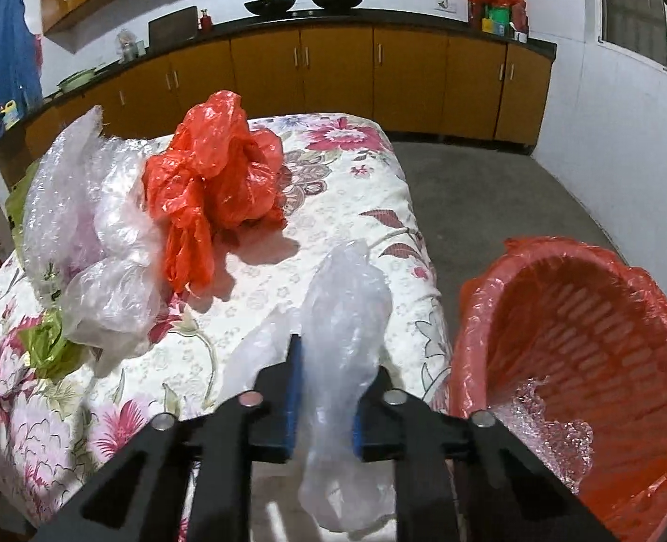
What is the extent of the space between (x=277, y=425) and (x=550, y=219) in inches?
57.34

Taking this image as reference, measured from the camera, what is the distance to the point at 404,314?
0.16 meters

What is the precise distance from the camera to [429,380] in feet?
0.43

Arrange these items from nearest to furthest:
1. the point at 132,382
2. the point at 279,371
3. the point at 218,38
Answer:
1. the point at 279,371
2. the point at 132,382
3. the point at 218,38

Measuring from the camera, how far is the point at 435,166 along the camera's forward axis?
1.35m

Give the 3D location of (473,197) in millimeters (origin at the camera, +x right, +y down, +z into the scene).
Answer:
(628, -324, 1155)

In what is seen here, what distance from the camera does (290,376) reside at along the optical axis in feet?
0.29

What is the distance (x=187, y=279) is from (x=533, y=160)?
83.15 inches

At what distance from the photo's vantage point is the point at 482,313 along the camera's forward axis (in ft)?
0.51

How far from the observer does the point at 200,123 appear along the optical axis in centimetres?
16.2

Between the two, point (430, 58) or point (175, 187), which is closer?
point (175, 187)

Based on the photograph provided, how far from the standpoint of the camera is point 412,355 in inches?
5.52

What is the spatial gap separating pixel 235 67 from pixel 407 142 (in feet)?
3.55

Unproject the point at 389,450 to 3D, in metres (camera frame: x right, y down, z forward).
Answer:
(0.015, 0.046, 0.063)

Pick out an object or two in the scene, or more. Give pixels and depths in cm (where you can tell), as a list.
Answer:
- floral-covered desk [324, 199]: 23.8 cm
- red-lined basket [606, 341]
- crumpled clear plastic bag [347, 313]

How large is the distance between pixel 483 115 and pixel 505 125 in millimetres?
180

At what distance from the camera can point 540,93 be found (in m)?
1.20

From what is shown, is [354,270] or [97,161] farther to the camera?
[97,161]
